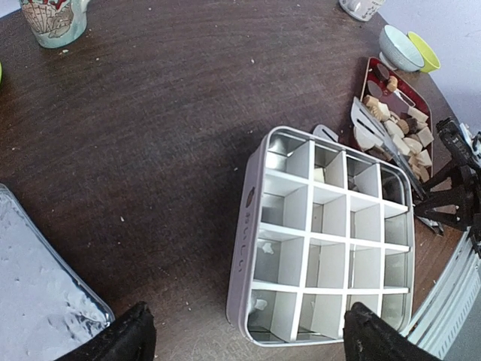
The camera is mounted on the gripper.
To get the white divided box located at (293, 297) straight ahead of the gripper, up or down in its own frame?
Down.
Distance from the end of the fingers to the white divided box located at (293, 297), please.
~10.3 centimeters.
